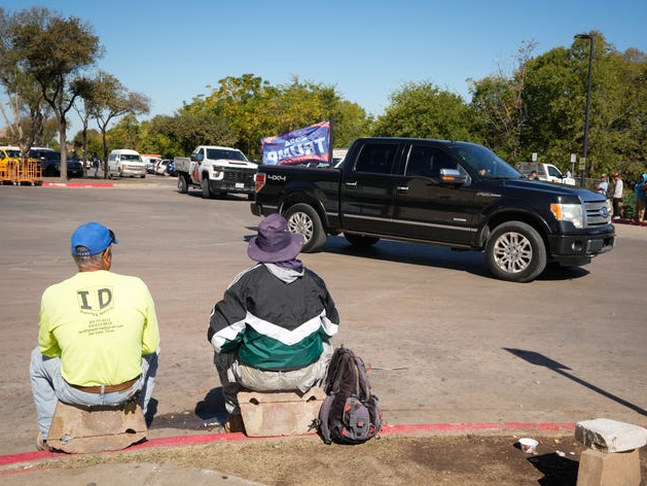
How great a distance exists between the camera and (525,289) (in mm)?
9977

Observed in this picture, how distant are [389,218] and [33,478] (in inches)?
339

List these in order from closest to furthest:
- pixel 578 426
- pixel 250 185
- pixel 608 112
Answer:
1. pixel 578 426
2. pixel 250 185
3. pixel 608 112

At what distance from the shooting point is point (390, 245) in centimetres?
1435

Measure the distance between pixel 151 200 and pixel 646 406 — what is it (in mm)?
23284

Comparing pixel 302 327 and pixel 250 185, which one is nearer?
pixel 302 327

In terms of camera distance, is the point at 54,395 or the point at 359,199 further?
the point at 359,199

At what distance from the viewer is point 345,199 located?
12131 mm

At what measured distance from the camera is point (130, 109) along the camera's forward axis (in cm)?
5627

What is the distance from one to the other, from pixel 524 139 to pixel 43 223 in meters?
38.8

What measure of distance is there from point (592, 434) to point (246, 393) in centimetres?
194

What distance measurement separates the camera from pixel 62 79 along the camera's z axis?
38.4 meters

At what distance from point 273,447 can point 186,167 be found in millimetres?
28103

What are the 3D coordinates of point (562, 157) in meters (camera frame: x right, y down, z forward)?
(15.29, -5.50, 44.52)

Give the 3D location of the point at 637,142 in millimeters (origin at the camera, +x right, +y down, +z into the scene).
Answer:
(21898, -7001, 48481)

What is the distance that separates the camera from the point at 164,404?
5.07 meters

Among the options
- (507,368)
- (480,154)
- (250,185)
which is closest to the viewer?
(507,368)

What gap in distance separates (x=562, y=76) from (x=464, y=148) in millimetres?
38056

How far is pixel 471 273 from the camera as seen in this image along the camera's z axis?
11.3m

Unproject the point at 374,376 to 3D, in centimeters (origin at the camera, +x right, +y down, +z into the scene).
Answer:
(42, 109, 572)

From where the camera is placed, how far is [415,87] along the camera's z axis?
52.2 metres

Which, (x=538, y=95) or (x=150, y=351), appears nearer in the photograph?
(x=150, y=351)

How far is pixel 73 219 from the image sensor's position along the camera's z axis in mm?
18065
